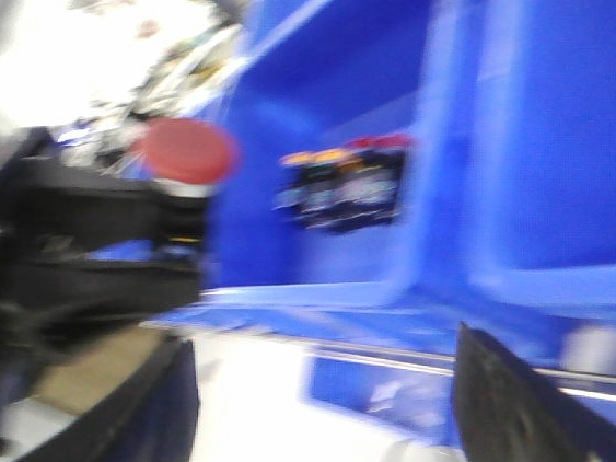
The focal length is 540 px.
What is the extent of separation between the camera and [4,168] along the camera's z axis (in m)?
0.238

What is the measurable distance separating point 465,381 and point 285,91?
2.088ft

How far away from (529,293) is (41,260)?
206 millimetres

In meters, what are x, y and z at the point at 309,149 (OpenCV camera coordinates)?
(0.002, -0.118, 0.775)

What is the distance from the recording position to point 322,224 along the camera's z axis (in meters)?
0.648

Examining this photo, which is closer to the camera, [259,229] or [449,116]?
[449,116]

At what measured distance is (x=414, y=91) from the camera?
0.633 m

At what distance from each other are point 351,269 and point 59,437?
54.1 centimetres

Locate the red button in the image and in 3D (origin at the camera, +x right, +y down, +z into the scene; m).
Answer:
(189, 150), at (-0.045, -0.031, 0.205)

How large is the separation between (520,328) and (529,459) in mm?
275

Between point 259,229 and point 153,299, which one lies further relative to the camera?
point 259,229

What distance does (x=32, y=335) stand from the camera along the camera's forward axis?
0.217 meters

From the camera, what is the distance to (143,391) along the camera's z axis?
0.090 meters

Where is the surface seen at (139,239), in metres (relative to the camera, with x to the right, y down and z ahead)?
(-0.081, 0.004, 0.259)

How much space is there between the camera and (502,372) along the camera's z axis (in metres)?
0.092

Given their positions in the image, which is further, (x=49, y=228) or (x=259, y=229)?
(x=259, y=229)

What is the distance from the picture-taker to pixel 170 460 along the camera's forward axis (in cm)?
9.8

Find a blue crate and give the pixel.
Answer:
(559,140)

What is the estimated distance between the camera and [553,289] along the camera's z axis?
0.726 feet
